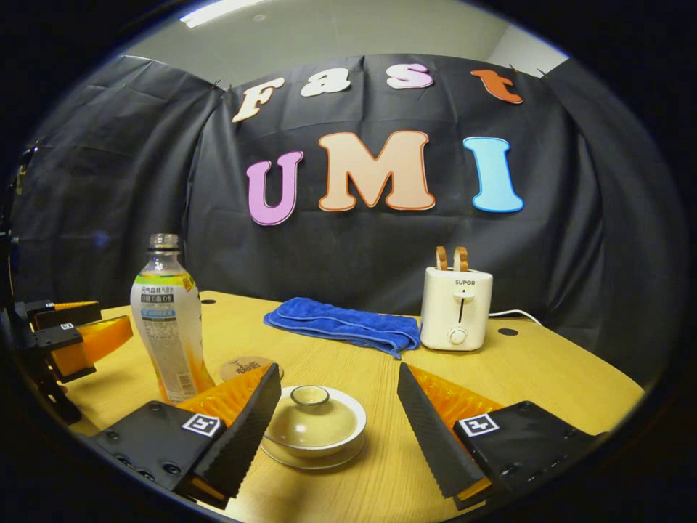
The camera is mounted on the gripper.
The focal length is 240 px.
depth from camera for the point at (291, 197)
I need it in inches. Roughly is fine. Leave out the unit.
31
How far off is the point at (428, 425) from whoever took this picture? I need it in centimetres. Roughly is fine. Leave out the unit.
8
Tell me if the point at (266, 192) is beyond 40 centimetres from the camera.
Yes.
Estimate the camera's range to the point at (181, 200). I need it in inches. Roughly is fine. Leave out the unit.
35
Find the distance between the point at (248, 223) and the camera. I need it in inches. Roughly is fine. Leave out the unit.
33
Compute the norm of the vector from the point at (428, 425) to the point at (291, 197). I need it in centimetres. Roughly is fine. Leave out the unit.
82
